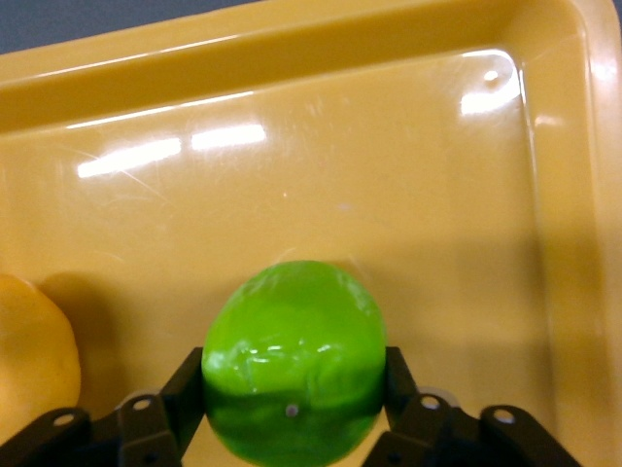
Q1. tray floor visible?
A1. yes

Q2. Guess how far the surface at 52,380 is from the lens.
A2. approx. 6.5 inches

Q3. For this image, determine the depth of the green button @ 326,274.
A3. not visible

